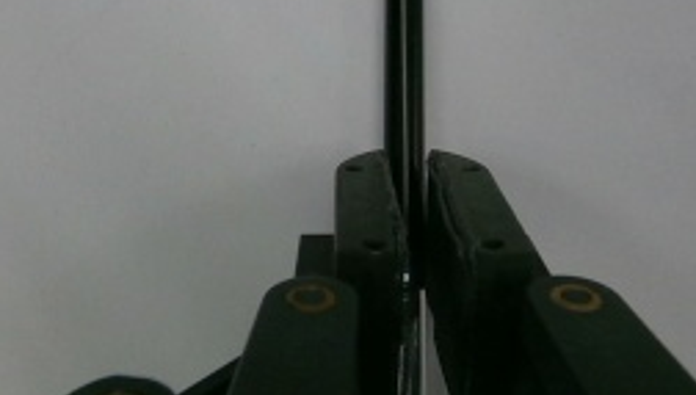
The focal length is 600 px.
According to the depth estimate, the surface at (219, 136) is 4.5 inches from the camera.
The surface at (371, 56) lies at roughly 4.6 inches from the camera.
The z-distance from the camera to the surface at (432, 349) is 3.6 inches.
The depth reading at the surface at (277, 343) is 2.5 inches.
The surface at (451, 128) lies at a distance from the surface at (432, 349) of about 1.6 inches.
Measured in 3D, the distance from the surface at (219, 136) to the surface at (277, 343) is 2.4 inches.
